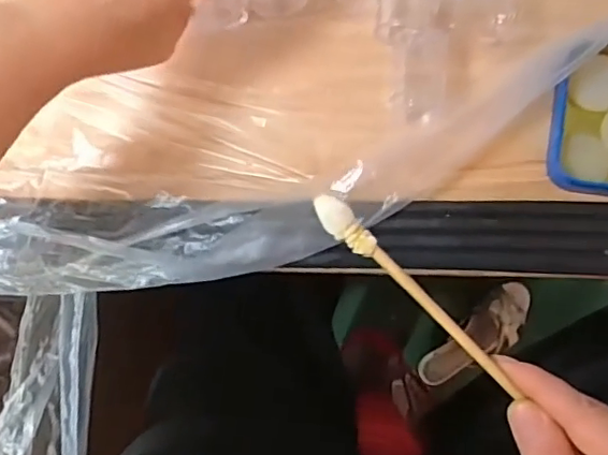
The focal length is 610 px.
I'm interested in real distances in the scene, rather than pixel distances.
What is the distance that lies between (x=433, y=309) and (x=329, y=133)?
0.184 meters

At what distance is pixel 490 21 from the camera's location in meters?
0.419

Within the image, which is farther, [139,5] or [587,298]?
[587,298]

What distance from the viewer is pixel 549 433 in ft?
0.828

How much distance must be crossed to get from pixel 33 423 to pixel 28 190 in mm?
221

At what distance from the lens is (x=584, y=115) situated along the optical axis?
40.1 cm

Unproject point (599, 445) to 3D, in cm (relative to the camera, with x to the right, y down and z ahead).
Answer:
(12.1, 8.9, 24.2)

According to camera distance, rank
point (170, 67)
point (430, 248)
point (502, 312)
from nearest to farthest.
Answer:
1. point (430, 248)
2. point (170, 67)
3. point (502, 312)

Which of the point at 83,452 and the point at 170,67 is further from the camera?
the point at 83,452

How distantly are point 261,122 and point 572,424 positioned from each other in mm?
270

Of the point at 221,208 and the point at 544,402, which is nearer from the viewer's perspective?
the point at 544,402

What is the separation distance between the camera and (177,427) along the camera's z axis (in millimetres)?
568

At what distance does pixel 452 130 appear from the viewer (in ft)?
1.315

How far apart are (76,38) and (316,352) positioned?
361 mm

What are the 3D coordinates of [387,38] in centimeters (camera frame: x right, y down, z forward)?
(5.6, -12.5, 40.8)

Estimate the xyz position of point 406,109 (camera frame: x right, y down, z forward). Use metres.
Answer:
(0.069, -0.078, 0.408)

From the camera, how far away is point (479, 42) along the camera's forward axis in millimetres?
423

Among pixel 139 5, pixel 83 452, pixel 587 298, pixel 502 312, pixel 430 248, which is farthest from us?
pixel 502 312

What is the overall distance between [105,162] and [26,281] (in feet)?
0.315

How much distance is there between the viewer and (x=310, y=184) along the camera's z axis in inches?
15.94

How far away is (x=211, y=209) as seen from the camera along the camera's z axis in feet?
1.323

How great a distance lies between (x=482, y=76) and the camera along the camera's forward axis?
1.361 feet

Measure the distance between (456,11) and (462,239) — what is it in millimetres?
166
